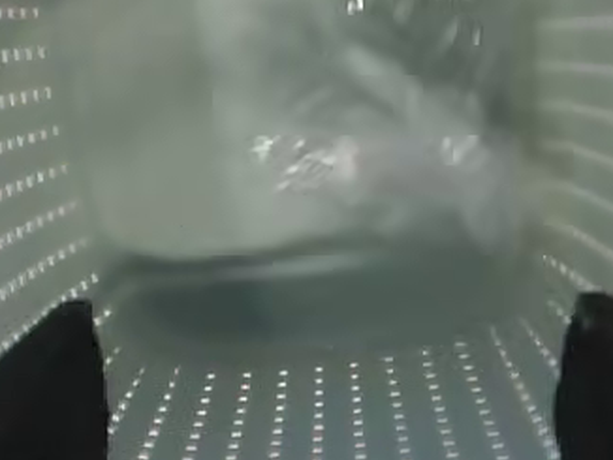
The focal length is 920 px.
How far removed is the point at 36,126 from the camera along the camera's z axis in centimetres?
24.9

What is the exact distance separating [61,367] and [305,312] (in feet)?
0.568

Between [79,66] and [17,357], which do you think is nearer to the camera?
[17,357]

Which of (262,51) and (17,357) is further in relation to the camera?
(262,51)

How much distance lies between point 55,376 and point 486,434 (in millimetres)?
145

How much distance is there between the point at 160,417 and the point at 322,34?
0.111m

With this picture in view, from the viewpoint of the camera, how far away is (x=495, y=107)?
0.253 metres

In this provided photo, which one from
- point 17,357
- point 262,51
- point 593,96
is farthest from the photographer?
point 262,51

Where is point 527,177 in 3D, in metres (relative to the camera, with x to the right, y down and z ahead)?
(0.062, -0.015, 0.256)

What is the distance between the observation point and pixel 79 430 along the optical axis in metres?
0.110

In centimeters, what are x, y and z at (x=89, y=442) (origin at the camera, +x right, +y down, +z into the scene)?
(-2.6, 2.5, 11.4)

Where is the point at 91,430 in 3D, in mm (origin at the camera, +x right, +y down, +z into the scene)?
(-25, 24, 114)

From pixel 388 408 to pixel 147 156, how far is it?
9.6cm

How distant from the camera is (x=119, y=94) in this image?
260 mm

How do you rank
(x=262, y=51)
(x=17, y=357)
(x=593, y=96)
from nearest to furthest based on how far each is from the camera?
(x=17, y=357)
(x=593, y=96)
(x=262, y=51)

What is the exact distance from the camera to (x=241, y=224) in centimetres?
26.8

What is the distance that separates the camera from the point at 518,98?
251mm

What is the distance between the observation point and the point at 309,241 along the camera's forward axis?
0.268 meters

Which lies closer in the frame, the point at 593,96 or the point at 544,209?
the point at 593,96

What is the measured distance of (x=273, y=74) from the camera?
25.6cm

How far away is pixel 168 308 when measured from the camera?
0.275 metres

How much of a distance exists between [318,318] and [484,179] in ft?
0.206
